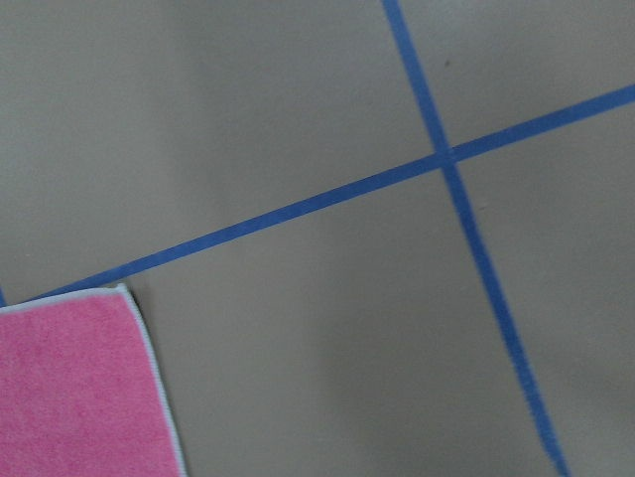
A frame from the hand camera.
Comparing how far the surface at (96, 198) and the surface at (480, 79) are from the camera, the nearer is the surface at (480, 79).
The surface at (226, 231) is at a depth of 13.4 inches.
In this image, the depth of the surface at (230, 209) is roughly 13.3 inches.
Looking through the camera, the surface at (190, 323) is about 14.0 inches away.
The surface at (307, 52) appears at a camera distance of 12.4 inches.
The real-world distance between the surface at (480, 79) and the surface at (226, 231) is approximately 8.0 inches.
